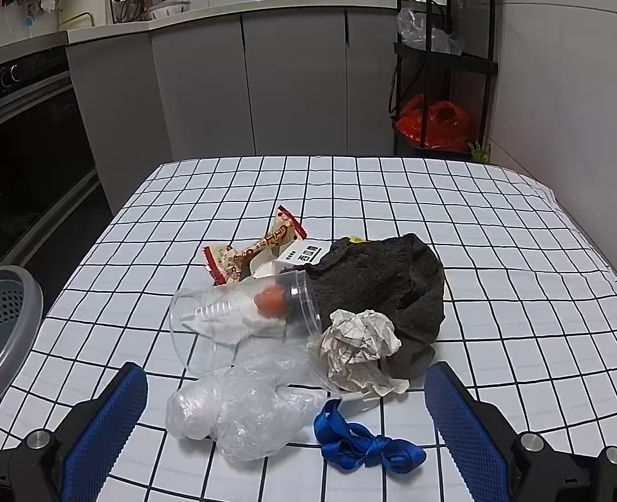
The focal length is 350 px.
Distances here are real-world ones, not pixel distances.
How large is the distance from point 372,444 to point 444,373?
123 mm

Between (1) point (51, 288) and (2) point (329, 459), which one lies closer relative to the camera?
(2) point (329, 459)

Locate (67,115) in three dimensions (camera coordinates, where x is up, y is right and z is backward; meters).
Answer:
(0.359, -0.595, -0.663)

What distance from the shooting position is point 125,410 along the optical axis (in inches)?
3.29

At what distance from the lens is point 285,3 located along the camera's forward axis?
946 mm

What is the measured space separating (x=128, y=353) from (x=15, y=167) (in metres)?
0.579

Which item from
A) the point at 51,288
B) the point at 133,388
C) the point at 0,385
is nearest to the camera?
the point at 133,388

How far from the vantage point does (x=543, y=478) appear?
49mm

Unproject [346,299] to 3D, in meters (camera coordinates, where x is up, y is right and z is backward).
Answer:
(-0.037, 0.030, -0.263)

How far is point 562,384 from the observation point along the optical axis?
22.2 centimetres

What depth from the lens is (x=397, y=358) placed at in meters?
0.236

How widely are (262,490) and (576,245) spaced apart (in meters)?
0.479

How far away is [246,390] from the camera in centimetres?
20.6

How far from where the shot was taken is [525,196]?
483 millimetres

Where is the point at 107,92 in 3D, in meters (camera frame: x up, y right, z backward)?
(0.489, -0.587, -0.824)

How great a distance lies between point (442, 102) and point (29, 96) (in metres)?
1.019

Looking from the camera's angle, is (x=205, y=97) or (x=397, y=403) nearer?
(x=397, y=403)

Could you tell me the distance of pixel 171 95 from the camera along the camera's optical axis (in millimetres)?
1169

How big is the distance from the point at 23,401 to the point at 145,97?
1136mm

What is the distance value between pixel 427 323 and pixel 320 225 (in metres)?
0.214

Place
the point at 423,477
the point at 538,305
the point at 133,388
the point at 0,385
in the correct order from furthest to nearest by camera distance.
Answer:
the point at 538,305 > the point at 0,385 > the point at 423,477 > the point at 133,388

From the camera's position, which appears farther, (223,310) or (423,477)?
(223,310)

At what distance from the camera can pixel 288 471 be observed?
0.189 meters
